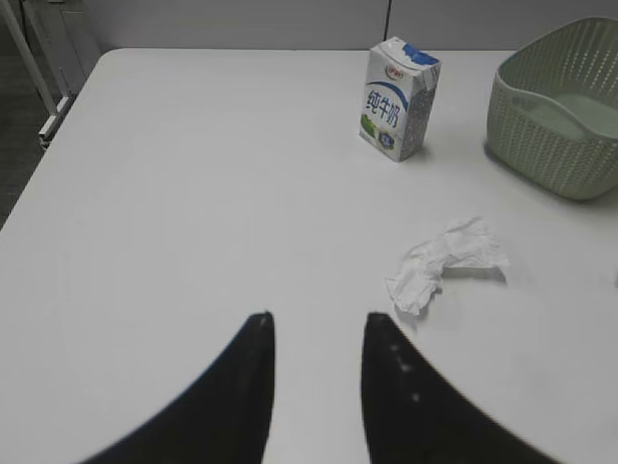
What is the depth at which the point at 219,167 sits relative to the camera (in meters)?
0.528

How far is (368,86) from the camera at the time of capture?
51.3cm

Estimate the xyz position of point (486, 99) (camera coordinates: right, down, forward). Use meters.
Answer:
(0.220, -0.165, 0.610)

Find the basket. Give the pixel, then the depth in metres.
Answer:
[558,144], 0.451 metres

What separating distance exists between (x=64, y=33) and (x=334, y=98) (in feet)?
1.336

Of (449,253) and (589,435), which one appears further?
(449,253)

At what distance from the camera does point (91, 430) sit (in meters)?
0.350

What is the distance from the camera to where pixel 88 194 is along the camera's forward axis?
0.502m

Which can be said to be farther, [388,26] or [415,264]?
[388,26]

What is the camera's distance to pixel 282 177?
1.700 ft

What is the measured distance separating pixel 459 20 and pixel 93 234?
55.4 cm

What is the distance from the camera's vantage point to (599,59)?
561 mm

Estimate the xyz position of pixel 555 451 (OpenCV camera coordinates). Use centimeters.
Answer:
(16.7, 14.8, 33.9)

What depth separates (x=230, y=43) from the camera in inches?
27.53

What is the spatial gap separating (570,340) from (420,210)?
17.0 centimetres

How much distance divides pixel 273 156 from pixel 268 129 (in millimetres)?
50

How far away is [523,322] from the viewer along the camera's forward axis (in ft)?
1.323

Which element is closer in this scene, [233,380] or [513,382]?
[233,380]
